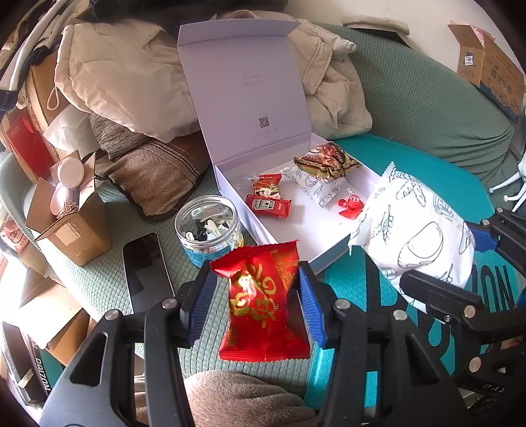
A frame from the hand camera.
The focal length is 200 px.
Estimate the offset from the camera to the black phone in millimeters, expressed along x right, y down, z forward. (-158, 91, 256)
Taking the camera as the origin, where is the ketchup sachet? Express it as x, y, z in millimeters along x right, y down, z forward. (18, -8, 313)
